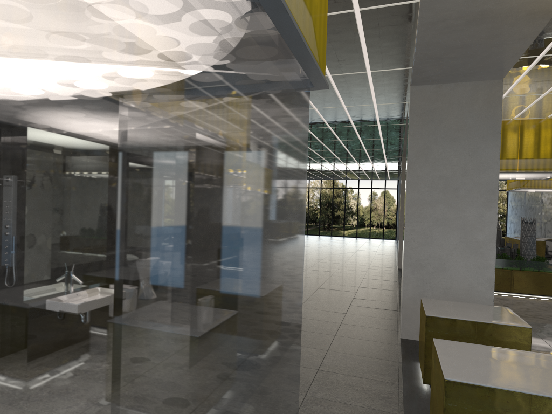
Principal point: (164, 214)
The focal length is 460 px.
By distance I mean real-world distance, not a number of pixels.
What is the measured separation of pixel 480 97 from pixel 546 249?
860 inches

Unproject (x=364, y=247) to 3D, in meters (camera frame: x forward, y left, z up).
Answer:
(34.79, -15.15, -2.51)

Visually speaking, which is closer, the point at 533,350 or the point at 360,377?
the point at 360,377

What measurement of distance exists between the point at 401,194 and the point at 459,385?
65.6 feet

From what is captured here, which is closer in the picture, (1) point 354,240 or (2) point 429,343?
(2) point 429,343

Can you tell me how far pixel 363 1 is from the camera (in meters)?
7.07

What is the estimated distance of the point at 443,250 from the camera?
948 centimetres

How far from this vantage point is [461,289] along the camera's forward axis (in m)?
9.34

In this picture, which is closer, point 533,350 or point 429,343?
point 429,343

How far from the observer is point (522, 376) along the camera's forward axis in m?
4.39

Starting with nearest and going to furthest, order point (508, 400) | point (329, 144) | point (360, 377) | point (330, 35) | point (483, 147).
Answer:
1. point (508, 400)
2. point (360, 377)
3. point (330, 35)
4. point (483, 147)
5. point (329, 144)

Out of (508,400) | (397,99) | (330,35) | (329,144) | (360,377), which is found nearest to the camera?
(508,400)

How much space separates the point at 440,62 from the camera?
26.7 ft

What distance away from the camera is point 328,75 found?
11143 mm

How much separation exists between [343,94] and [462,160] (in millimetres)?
4215

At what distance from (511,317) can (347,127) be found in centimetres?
1201

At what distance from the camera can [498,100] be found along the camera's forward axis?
29.7ft

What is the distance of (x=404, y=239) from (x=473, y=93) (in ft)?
10.5

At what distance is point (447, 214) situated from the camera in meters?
9.45

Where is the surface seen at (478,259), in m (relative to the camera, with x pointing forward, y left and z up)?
(9.20, -6.29, -0.91)

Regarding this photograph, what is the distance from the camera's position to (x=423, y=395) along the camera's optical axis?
6758mm

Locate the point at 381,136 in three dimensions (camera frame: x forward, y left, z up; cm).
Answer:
(1979, -938, 335)

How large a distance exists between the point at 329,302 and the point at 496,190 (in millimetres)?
5595
